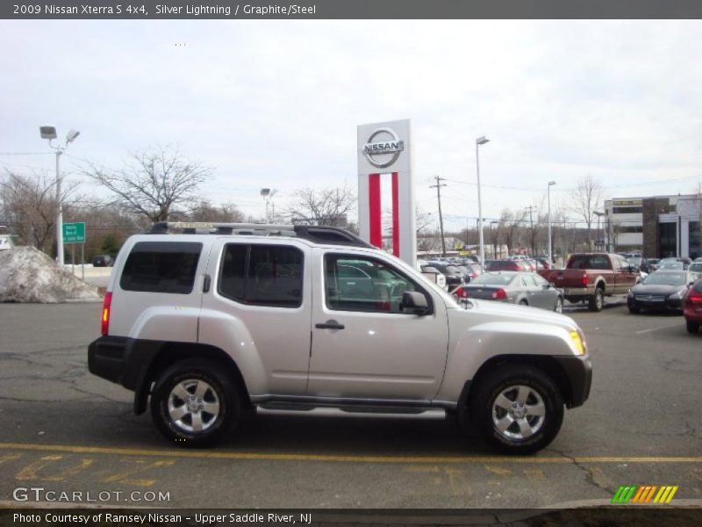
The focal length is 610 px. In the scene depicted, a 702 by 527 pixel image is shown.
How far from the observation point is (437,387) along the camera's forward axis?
5559mm

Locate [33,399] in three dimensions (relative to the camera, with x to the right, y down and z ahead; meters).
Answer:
(-3.95, 1.69, 7.58)

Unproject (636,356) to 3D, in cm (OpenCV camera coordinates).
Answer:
(527, 171, 1122)

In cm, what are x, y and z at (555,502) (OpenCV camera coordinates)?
(151, 176, 448)

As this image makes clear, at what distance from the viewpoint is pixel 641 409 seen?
7.27 meters

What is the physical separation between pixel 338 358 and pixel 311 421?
1577 millimetres

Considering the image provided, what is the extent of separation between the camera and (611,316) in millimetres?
18938

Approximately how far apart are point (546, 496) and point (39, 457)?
433 centimetres

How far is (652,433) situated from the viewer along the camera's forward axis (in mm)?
6301

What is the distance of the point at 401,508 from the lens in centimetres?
439

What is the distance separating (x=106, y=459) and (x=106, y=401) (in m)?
2.28

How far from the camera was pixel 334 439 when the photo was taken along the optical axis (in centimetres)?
609

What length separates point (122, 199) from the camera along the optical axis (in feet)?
83.9

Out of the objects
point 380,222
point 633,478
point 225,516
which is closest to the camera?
point 225,516

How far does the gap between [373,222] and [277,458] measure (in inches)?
538

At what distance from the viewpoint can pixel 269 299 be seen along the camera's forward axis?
5.71 m

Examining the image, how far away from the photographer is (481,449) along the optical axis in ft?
19.0

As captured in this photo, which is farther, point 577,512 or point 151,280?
point 151,280

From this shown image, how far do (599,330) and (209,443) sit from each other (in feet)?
40.1

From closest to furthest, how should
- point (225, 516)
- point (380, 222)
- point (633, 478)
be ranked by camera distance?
point (225, 516), point (633, 478), point (380, 222)

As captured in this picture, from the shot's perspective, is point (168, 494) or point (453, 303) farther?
point (453, 303)

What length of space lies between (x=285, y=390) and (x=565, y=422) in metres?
3.25

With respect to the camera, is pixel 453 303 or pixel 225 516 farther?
pixel 453 303
